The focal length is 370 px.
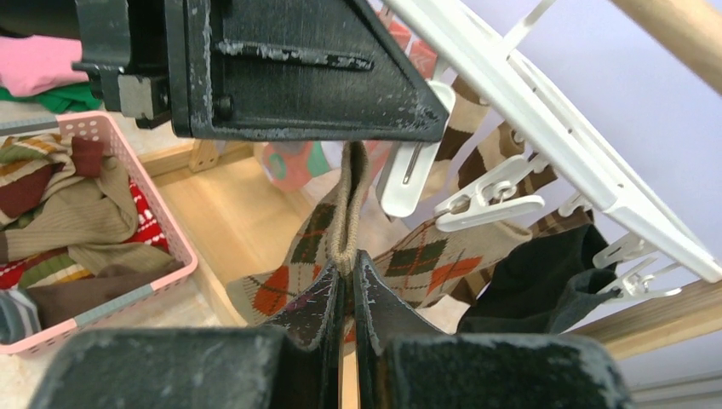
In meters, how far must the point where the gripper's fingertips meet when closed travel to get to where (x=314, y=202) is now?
0.56

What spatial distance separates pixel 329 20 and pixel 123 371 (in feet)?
0.33

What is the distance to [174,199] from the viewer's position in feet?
2.00

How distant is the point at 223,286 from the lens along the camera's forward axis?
52.0 centimetres

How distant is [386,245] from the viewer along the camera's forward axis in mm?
717

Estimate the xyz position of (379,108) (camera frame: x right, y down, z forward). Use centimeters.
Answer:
(0.6, -3.2, 11.9)

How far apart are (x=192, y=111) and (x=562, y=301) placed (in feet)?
0.97

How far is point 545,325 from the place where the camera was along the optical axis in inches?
11.41

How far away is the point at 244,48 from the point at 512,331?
1.023ft

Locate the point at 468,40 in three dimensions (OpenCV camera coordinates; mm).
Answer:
(33, -51, 113)

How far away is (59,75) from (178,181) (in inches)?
9.40

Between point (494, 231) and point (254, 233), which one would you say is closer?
point (494, 231)

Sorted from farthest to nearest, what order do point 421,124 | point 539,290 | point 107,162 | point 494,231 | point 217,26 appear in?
1. point 107,162
2. point 539,290
3. point 494,231
4. point 421,124
5. point 217,26

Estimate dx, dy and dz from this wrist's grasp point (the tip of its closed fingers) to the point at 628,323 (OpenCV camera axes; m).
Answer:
(0.213, 0.071, 0.136)

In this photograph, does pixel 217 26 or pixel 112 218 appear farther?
pixel 112 218

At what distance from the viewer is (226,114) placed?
102 mm

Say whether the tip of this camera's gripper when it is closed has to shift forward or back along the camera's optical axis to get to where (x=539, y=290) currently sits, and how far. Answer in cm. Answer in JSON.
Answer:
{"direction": "forward", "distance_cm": 20.2}

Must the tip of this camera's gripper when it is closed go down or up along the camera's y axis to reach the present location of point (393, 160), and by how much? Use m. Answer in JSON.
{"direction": "up", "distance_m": 0.038}

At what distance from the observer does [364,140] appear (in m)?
0.12

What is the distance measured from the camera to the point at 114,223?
512mm

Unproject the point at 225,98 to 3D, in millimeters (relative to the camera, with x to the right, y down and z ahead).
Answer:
(-38, -30, 101)

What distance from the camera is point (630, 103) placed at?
0.52 metres

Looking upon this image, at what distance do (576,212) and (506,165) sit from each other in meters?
0.24

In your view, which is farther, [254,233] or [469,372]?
[254,233]

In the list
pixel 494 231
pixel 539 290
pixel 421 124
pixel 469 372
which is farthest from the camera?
pixel 539 290

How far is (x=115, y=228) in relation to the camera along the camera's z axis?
0.51m
